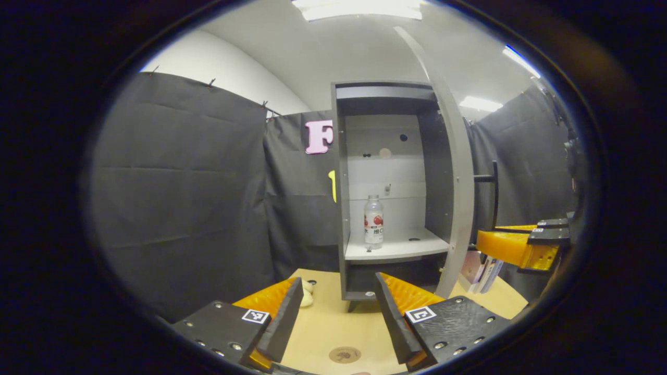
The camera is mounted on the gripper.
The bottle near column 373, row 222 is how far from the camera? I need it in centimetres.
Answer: 52.0 cm
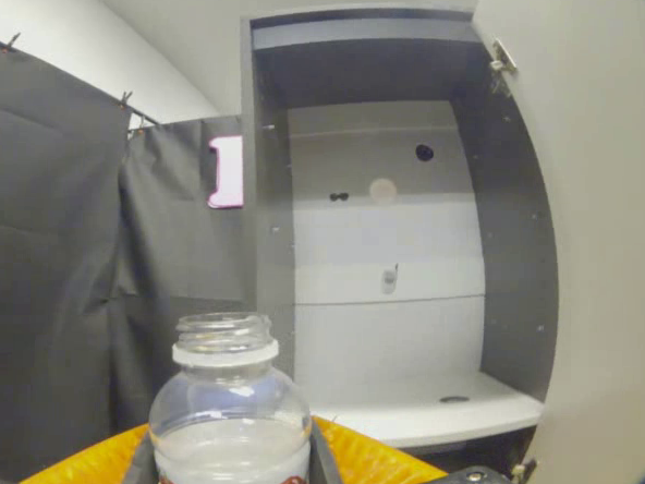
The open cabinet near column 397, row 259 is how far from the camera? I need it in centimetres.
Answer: 63.7 cm
